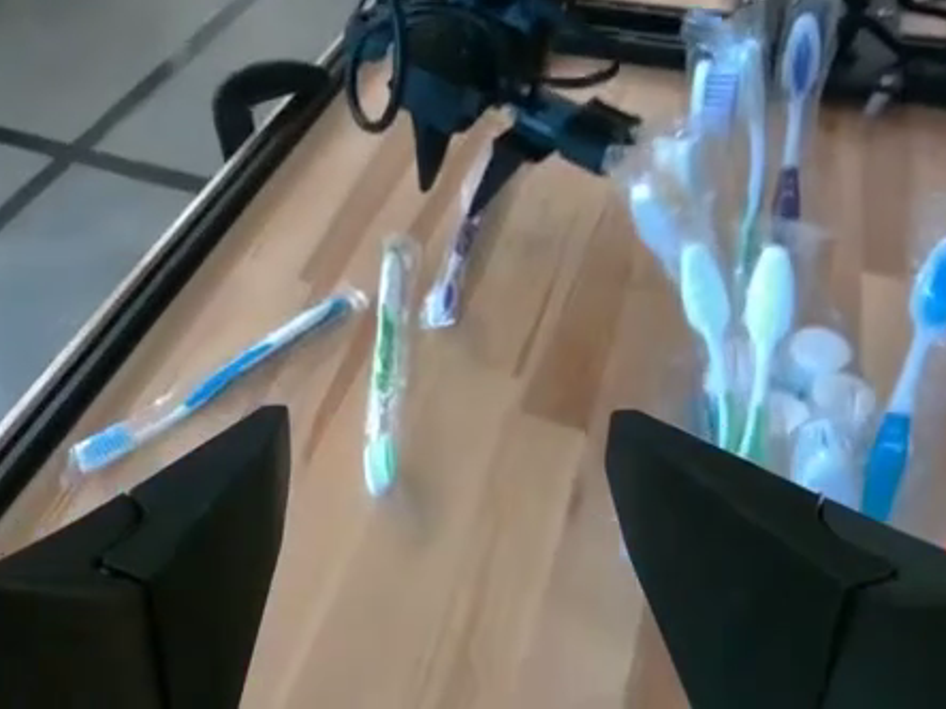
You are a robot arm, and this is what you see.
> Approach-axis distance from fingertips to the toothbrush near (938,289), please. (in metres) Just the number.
0.121
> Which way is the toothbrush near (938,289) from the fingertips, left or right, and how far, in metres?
right by 0.173
